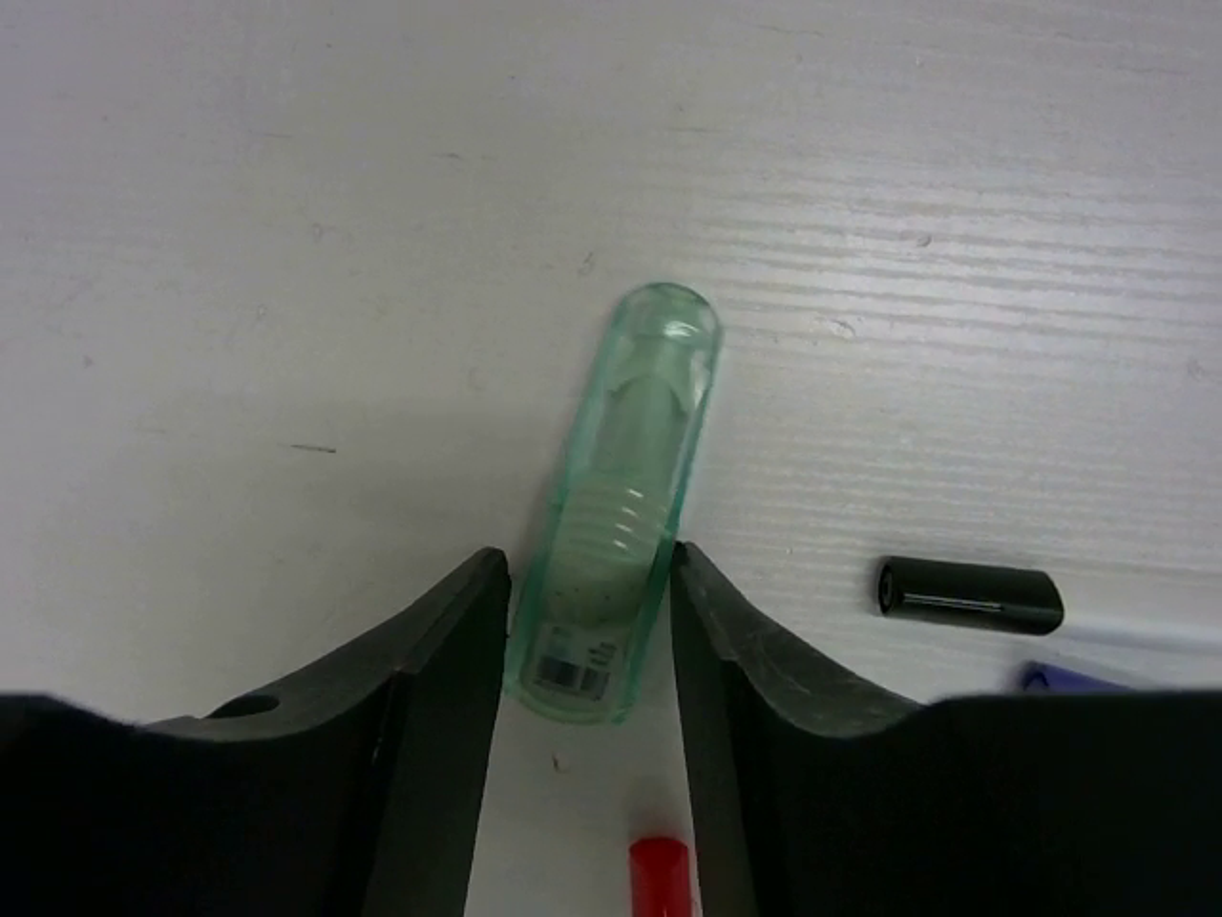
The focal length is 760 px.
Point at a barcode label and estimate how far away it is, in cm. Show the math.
Position in the image: (558, 673)
Endpoints: (537, 667), (606, 687)
Size in the image = √((606 - 537)² + (687 - 667)²) = 72 px
Physical size ≈ 1.4 cm
Distance = focal length × physical size / size in the image = 760 × 1.4 / 72 = 14.8 cm
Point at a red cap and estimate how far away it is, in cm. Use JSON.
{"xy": [659, 860], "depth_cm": 15.5}
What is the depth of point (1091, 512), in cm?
14.7
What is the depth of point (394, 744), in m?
0.067
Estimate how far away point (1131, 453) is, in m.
0.145
